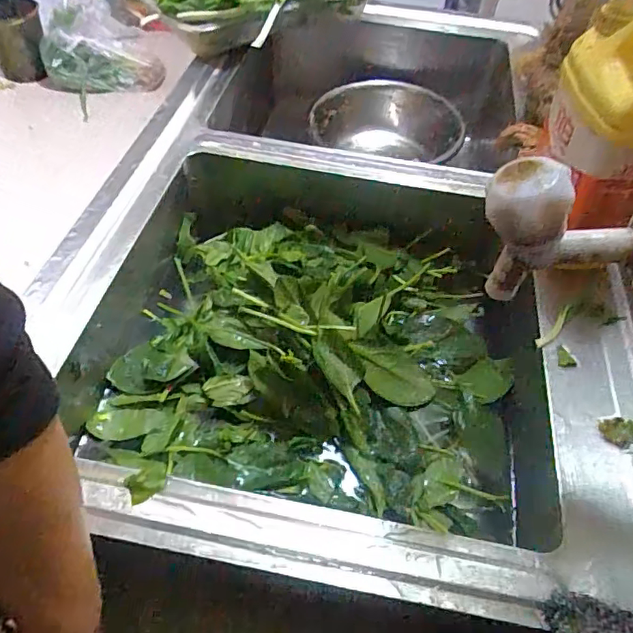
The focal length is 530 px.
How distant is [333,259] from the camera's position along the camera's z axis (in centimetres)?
66.1

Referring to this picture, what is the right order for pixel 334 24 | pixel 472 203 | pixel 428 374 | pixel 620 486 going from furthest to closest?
1. pixel 334 24
2. pixel 472 203
3. pixel 428 374
4. pixel 620 486

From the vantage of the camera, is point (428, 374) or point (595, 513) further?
point (428, 374)

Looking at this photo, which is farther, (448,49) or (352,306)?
(448,49)

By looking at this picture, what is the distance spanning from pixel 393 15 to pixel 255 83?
10.26 inches

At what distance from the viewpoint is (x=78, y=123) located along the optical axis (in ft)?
6.644

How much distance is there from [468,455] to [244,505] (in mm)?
251

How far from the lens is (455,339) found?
61.1 cm

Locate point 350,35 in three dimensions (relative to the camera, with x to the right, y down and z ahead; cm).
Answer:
(5.6, -46.8, 88.2)

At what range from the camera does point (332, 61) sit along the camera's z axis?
0.922 meters

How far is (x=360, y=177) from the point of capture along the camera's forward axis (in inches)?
25.03

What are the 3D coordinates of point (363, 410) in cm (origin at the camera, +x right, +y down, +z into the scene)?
(4.6, 9.3, 51.8)

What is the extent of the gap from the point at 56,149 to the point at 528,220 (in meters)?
2.193

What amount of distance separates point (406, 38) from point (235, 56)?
1.049ft

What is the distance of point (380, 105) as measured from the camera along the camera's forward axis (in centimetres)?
94.9

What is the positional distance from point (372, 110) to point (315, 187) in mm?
369

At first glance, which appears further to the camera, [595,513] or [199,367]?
[199,367]

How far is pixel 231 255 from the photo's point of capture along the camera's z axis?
0.663 m

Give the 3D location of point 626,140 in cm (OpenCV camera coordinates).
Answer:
(25.1, -14.2, 42.9)

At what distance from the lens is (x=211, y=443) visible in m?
0.509

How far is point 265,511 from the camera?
377mm

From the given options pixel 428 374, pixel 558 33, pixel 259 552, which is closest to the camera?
pixel 259 552

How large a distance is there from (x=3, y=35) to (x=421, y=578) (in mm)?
2278
